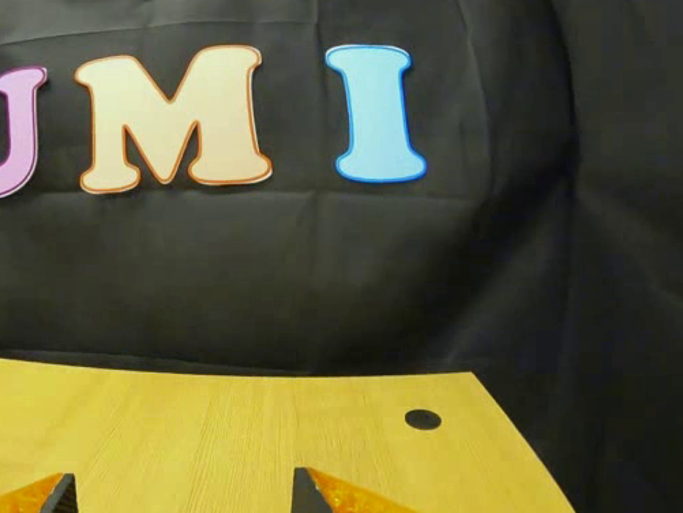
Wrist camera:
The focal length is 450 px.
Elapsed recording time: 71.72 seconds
Tell me the distance from the camera to the point at <372, 115>. [centimeters] Just the number. 81.5
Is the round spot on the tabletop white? No, the round spot is black.
Which one is farther, camera-wise: the point at <331, 433> or the point at <220, 60>? point at <220, 60>
I want to know how far the point at <376, 0> is from the camera. [centimeters] Just the number. 81.2
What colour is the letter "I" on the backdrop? The letter "I" is light blue with a darker blue outline.
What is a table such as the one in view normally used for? It is normally used as a flat surface for working or for placing objects.
How far off is the wooden desktop at <187, 453> from whoever took this picture (centimeters)? Just the number. 45.9
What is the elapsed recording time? 71.72 seconds
